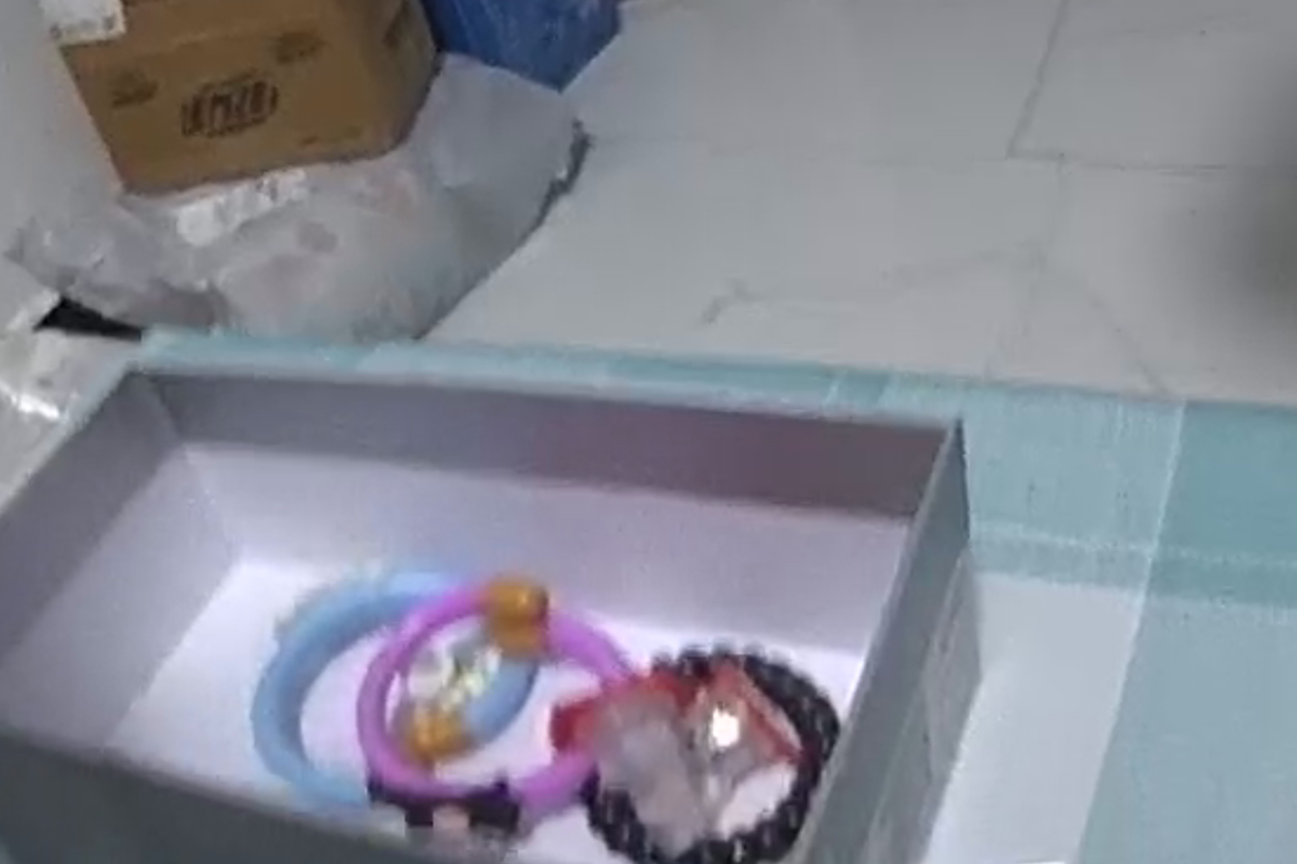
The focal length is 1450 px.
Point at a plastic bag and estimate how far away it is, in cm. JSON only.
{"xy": [356, 250], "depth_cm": 109.1}
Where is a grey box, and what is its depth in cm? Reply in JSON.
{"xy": [109, 613], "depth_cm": 31.2}
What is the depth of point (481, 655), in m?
0.292
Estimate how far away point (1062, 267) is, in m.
0.999
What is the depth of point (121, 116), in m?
1.161
